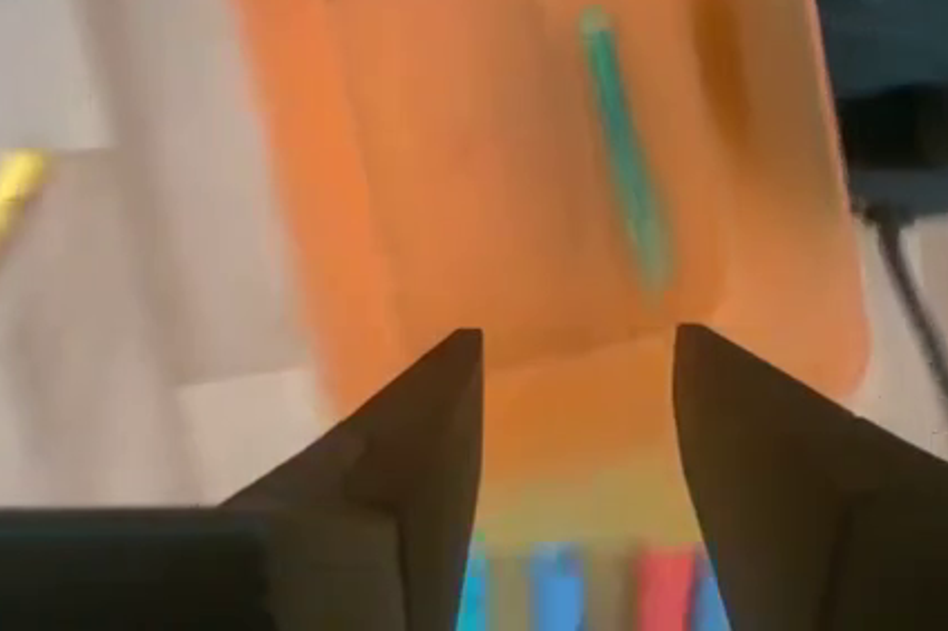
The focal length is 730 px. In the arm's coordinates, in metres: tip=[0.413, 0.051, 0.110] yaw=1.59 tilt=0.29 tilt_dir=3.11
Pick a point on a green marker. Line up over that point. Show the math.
Green marker: pixel (627, 180)
Spot straight below the gripper: (543, 264)
Gap right in the image ≈ 0.026 m
Gap up in the image ≈ 0.028 m
Image right, in the arm's axes = (cos(yaw), sin(yaw)) = (cos(1.59), sin(1.59)) = (-0.019, 1.000)
Image up, in the arm's axes = (-sin(yaw), cos(yaw)) = (-1.000, -0.019)
Move = gap right × image right + gap up × image up = 0.026 × (-0.019, 1.000) + 0.028 × (-1.000, -0.019) = (-0.028, 0.025) m
Target = tip + move = (0.413, 0.051) + (-0.028, 0.025) = (0.385, 0.076) m
Length of the move = √((-0.028)² + 0.025²) = 0.038 m
Already lined up (within 0.02 m)? 0.038 ≥ 0.02, so no
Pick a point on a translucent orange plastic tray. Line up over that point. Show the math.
Translucent orange plastic tray: pixel (475, 162)
Spot straight below the gripper: (543, 264)
Gap right in the image ≈ -0.021 m
Gap up in the image ≈ 0.032 m
Image right, in the arm's axes = (cos(yaw), sin(yaw)) = (cos(1.59), sin(1.59)) = (-0.019, 1.000)
Image up, in the arm's axes = (-sin(yaw), cos(yaw)) = (-1.000, -0.019)
Move = gap right × image right + gap up × image up = -0.021 × (-0.019, 1.000) + 0.032 × (-1.000, -0.019) = (-0.032, -0.022) m
Target = tip + move = (0.413, 0.051) + (-0.032, -0.022) = (0.381, 0.029) m
Length of the move = √((-0.032)² + (-0.022)²) = 0.039 m
Already lined up (within 0.02 m)? 0.039 ≥ 0.02, so no
